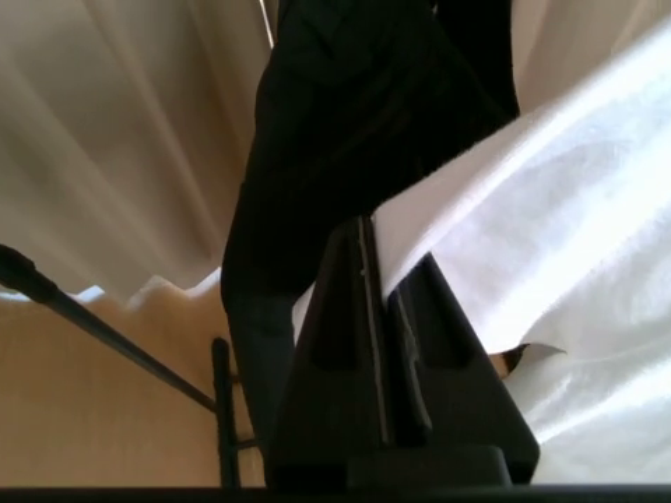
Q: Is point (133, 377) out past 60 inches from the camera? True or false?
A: false
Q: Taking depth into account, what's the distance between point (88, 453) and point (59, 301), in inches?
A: 31.3 inches
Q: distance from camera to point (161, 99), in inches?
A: 28.2 inches
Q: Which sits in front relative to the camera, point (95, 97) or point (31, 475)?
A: point (95, 97)
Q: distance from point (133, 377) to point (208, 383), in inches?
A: 8.3 inches
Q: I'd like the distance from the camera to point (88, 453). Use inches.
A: 43.4 inches
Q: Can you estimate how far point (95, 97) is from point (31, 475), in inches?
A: 37.8 inches
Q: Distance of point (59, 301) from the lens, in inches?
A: 20.0 inches
